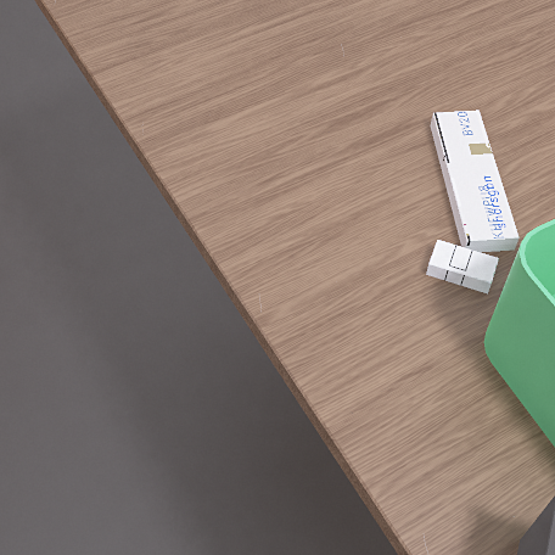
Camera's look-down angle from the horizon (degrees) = 56
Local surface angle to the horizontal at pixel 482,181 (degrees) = 0
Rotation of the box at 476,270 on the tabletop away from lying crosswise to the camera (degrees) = 22
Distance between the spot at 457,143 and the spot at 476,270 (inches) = 6.1
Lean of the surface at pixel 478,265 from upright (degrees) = 90
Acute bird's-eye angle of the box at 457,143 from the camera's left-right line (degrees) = 86
